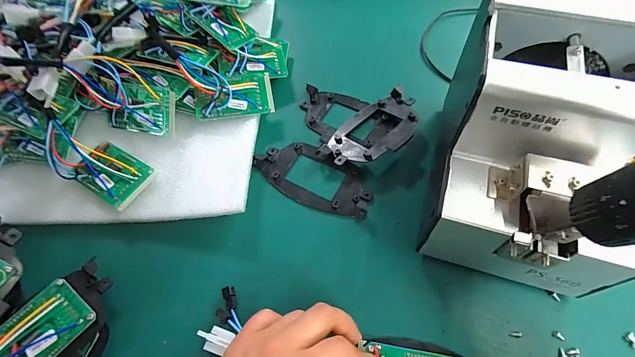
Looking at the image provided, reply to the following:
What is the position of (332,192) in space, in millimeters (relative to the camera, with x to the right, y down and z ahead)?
(15, 14, 329)

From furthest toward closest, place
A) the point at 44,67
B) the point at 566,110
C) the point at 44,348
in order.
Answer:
the point at 44,67 > the point at 44,348 > the point at 566,110

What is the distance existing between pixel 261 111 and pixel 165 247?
16.6 centimetres

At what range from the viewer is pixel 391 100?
1.239 ft

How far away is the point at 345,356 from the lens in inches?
8.39

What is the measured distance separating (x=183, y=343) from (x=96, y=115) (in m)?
0.267

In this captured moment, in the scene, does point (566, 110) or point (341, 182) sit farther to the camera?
point (341, 182)

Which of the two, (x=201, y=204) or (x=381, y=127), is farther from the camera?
(x=381, y=127)

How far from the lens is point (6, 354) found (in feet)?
0.799

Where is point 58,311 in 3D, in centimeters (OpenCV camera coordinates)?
(-19.8, 10.2, 26.1)

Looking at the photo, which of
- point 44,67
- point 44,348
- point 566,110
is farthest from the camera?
point 44,67

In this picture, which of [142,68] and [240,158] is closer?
[240,158]

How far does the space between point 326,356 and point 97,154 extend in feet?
0.950

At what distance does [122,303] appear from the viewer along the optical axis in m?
0.275

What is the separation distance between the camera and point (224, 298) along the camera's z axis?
10.83 inches

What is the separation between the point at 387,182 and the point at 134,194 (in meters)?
0.242

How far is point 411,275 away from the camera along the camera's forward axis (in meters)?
0.285

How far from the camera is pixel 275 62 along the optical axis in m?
0.398

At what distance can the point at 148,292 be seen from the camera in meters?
0.278

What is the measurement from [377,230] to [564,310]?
15.3 centimetres

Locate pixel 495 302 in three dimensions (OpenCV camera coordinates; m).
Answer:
(0.140, 0.098, 0.269)

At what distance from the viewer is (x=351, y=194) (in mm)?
325

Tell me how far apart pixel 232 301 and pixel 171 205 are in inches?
4.18
